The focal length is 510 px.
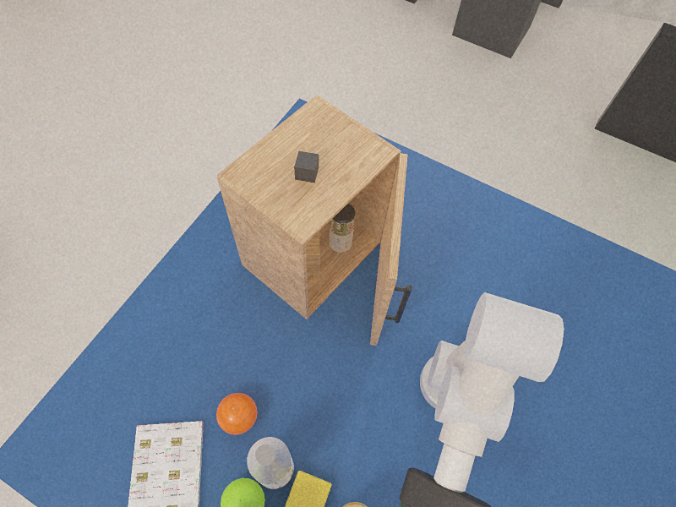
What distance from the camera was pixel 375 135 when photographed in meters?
0.924

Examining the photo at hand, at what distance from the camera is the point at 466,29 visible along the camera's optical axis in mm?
2557

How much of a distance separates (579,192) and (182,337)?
180.1 centimetres

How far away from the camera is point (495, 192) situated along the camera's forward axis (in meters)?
1.275

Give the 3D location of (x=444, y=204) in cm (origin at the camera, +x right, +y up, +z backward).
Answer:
(26.1, 12.1, -125.3)

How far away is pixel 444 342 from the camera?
0.956m

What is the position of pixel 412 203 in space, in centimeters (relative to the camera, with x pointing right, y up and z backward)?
(18.3, 12.3, -125.1)

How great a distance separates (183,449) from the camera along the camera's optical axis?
3.130ft

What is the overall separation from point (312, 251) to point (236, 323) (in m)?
0.225

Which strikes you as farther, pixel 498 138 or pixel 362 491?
pixel 498 138

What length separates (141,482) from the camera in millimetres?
924

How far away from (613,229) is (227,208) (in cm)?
175.6

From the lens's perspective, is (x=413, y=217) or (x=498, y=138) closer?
(x=413, y=217)

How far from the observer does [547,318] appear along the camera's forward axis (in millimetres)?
630

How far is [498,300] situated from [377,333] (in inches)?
15.70

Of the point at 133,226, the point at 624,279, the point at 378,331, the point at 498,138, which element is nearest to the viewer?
the point at 378,331

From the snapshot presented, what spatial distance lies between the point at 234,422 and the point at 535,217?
0.835 meters

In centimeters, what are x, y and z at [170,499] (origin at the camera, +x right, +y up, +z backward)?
(-29.9, -43.9, -91.3)

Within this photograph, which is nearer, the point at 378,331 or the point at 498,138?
the point at 378,331

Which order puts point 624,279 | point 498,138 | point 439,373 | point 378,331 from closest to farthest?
point 439,373 → point 378,331 → point 624,279 → point 498,138

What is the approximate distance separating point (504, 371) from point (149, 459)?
2.197 ft

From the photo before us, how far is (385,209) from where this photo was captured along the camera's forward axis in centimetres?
106.7

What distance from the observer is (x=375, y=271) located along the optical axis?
1.159m
